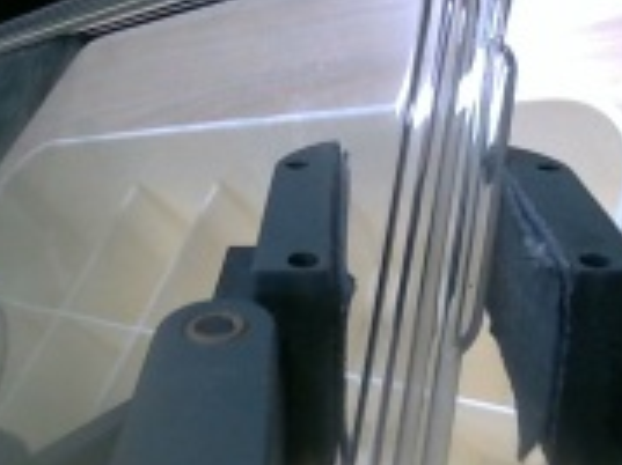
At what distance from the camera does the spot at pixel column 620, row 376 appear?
2.9 in.
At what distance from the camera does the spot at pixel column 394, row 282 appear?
4.0 in.
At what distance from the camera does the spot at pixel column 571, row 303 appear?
2.9 in.
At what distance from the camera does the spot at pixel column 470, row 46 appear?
4.4 in.
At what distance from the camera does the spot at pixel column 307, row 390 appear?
3.1 in.
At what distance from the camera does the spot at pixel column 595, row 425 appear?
3.0 in.
